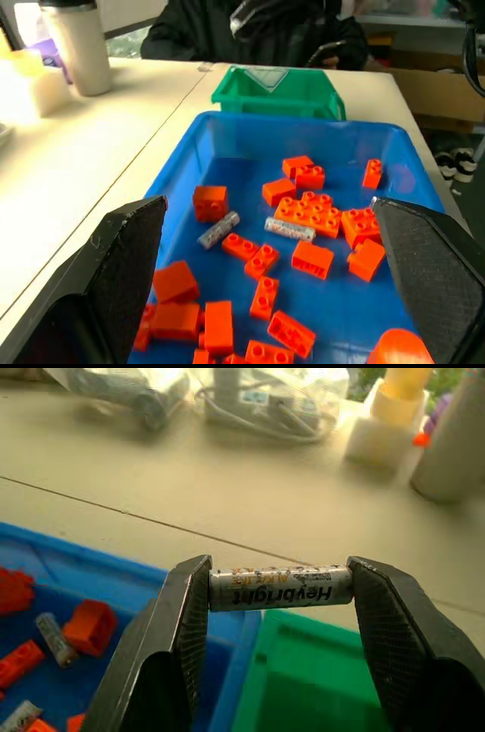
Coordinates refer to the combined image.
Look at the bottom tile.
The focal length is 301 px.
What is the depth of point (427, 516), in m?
0.330
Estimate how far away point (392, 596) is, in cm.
7.1
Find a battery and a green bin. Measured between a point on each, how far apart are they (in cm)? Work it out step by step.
Battery: at (280, 587), depth: about 9.6 cm
Green bin: at (304, 687), depth: about 18.6 cm
Difference in the image plane: about 7.8 cm
Depth difference = 18.6 - 9.6 = 9.0 cm
Straight-line distance = sqrt(difference in the image plane^2 + depth difference^2) = sqrt(7.8^2 + 9.0^2) = 11.9 cm
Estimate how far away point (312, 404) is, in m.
0.405
